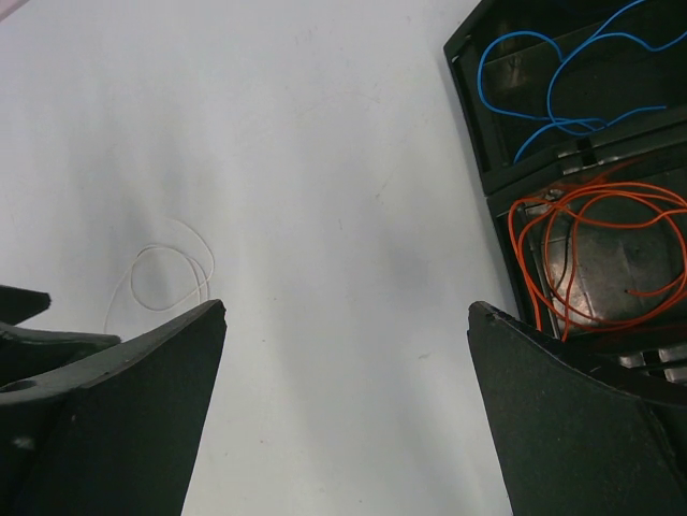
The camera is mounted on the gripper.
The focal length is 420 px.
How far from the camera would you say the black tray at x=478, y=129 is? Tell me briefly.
I'd estimate 29.7 cm.
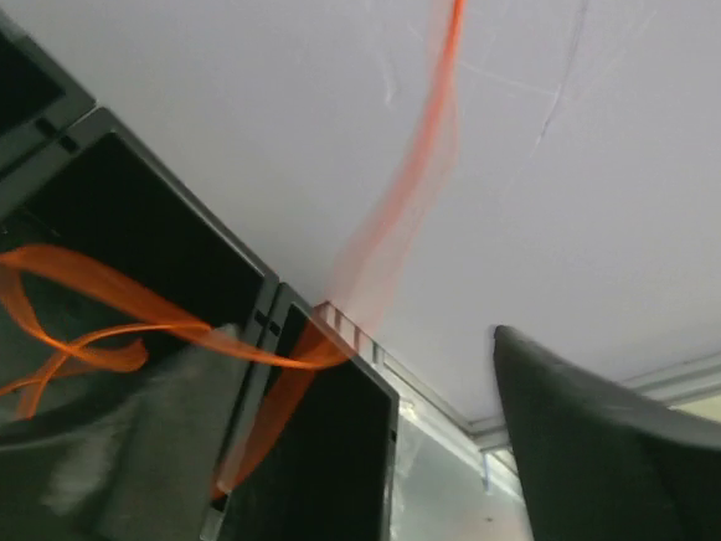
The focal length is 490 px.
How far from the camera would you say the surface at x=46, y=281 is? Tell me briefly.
I'd estimate 23.9 cm.
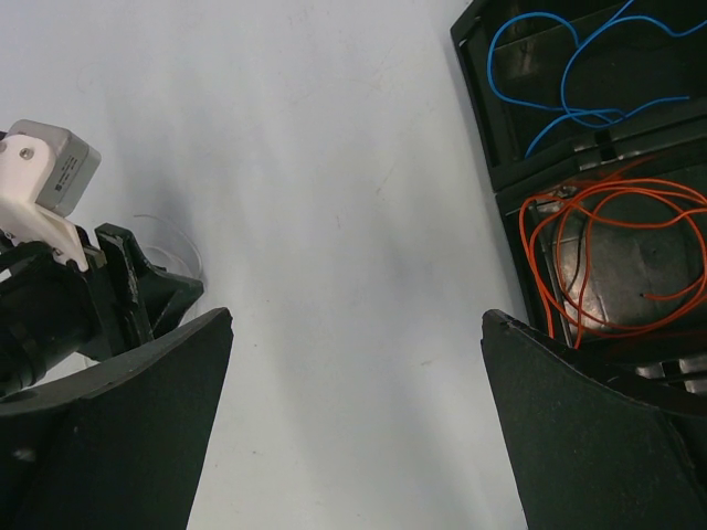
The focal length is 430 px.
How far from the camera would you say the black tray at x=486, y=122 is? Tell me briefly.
I'd estimate 28.2 cm.
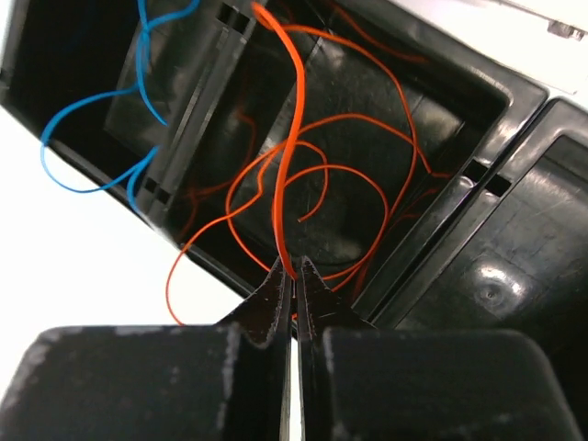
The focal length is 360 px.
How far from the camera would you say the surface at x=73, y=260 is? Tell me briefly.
I'd estimate 32.3 cm.
